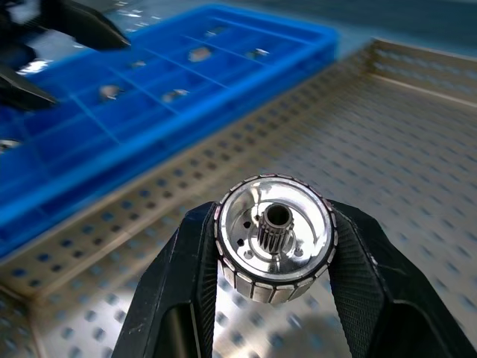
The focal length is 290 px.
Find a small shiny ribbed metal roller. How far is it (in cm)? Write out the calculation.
Position in the image: (276, 233)
Opposite edges: (268, 174), (285, 302)
Span in the image = sqrt((285 - 268)^2 + (302 - 174)^2) = 129 px
Real span ≈ 3.7 cm
Distance = focal length * real span / span in the image = 290 * 3.7 / 129 = 8.3 cm
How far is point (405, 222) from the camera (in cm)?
19.5
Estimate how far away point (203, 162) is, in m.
0.246
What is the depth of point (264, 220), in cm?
7.8
